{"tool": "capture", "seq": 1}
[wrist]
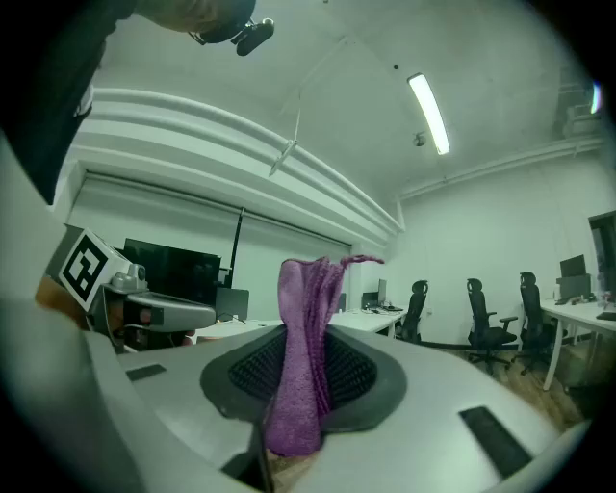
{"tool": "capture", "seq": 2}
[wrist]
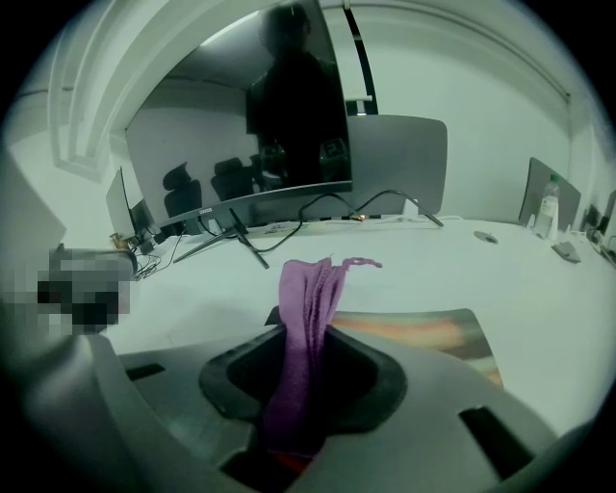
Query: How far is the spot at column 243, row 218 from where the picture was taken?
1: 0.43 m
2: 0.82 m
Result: 1: 0.43 m
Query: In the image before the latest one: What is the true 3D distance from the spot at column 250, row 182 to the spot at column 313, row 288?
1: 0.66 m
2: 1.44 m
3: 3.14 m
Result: 2: 1.44 m
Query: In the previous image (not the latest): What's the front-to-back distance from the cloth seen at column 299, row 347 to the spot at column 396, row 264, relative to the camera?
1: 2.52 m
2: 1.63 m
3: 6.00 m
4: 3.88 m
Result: 1: 2.52 m
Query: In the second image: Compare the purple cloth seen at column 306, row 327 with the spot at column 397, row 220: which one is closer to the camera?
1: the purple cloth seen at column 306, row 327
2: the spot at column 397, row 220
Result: 1: the purple cloth seen at column 306, row 327
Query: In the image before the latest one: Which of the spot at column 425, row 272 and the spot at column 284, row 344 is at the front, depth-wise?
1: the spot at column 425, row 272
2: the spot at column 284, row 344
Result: 2: the spot at column 284, row 344
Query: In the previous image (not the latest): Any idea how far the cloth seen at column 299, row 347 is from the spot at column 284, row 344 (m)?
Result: 0.01 m
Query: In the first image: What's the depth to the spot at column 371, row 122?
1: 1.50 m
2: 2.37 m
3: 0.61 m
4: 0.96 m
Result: 1: 1.50 m
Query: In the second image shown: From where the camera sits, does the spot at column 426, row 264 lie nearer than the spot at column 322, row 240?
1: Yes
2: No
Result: 1: Yes
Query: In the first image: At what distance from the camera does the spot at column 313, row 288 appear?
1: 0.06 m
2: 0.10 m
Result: 2: 0.10 m
